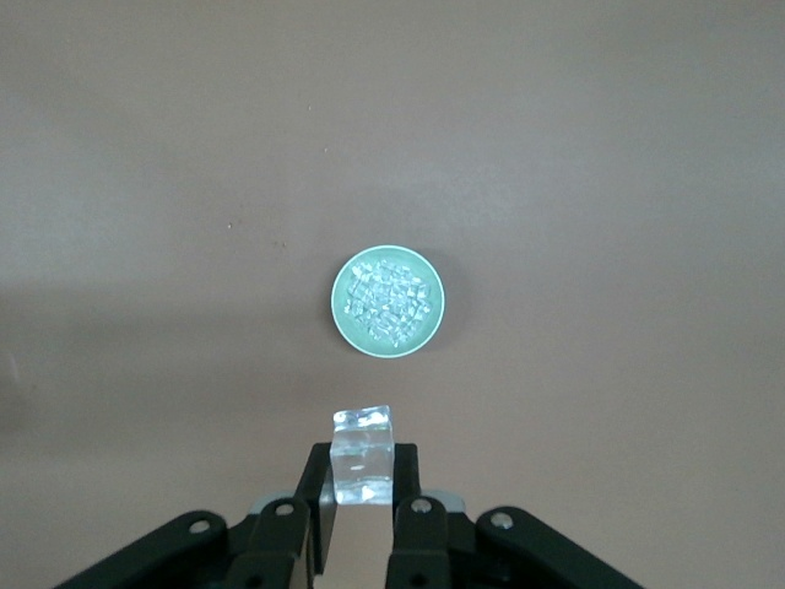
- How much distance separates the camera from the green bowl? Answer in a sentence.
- The green bowl lies at roughly 590 millimetres from the camera.
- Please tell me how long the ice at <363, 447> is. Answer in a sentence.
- A ruler laid along the ice at <363, 447> would read about 33 millimetres.
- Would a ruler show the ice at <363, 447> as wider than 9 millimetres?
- Yes.
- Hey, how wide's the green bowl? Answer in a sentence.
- The estimated width of the green bowl is 136 millimetres.
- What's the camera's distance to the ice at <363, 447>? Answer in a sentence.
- Looking through the camera, the ice at <363, 447> is about 151 millimetres away.
